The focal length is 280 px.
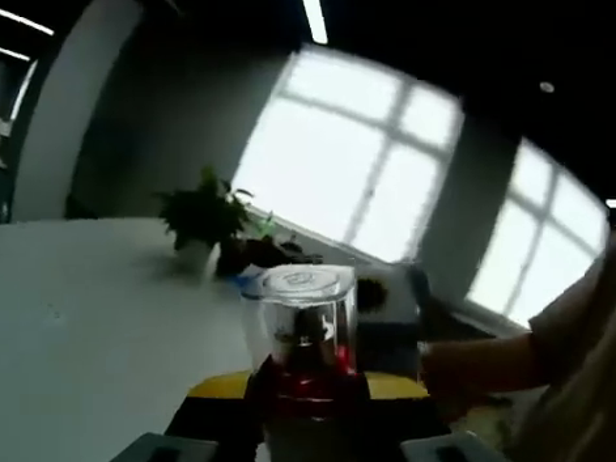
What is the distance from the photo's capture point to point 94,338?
415 mm

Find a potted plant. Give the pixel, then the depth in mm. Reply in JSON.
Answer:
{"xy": [205, 219], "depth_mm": 944}

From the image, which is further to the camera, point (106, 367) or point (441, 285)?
point (441, 285)

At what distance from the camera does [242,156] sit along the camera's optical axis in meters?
2.392

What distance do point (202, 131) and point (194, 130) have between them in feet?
0.304

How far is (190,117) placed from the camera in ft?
7.882

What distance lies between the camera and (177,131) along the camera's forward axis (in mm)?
2420

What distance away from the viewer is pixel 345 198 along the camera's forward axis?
2337 mm

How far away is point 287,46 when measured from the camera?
2278 millimetres

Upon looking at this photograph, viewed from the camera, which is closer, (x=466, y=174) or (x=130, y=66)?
(x=466, y=174)

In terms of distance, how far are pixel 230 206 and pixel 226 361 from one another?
1.999 ft

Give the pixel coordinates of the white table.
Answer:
(35, 352)

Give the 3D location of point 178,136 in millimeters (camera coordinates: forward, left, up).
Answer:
(2422, 1262, 956)

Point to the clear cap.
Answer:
(302,313)

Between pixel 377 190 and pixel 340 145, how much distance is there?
49.2 centimetres

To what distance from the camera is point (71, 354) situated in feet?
1.105

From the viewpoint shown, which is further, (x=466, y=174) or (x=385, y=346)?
(x=466, y=174)

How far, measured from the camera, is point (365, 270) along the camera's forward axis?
22.4cm

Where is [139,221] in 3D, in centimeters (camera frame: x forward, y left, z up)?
(128.3, 89.5, 6.6)

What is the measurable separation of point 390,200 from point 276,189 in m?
0.983
